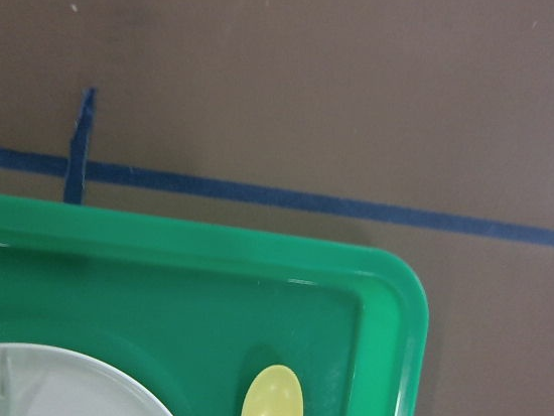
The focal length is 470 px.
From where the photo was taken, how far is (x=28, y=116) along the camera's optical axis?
0.231 m

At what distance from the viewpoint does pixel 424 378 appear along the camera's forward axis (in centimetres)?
27.2

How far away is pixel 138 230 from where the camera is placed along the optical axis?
0.209 m

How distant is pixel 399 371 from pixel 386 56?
0.170m

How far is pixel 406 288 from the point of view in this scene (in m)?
0.234

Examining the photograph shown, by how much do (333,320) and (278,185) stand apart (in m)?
0.081

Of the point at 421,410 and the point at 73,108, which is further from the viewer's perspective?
the point at 421,410

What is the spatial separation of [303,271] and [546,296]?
0.163 m

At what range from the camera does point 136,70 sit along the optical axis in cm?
23.9

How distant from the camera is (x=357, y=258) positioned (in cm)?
22.9

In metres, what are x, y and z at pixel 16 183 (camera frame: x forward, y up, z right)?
(0.231, 0.012, -0.129)

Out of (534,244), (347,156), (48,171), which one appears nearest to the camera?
(48,171)

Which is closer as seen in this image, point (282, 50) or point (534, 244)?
point (282, 50)

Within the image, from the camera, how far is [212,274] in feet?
0.808

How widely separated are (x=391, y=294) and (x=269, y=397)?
3.42 inches

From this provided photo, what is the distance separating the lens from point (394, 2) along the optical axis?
262 mm

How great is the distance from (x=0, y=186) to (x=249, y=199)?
124mm

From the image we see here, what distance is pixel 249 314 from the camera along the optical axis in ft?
0.822

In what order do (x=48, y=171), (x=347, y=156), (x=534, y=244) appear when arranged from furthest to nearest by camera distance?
(x=534, y=244)
(x=347, y=156)
(x=48, y=171)

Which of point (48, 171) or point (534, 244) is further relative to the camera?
point (534, 244)

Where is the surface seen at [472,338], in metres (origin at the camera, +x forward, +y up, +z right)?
(0.278, -0.078, 0.117)

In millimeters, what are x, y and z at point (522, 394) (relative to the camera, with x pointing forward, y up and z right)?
(286, -115, 151)

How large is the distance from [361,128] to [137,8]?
0.434ft
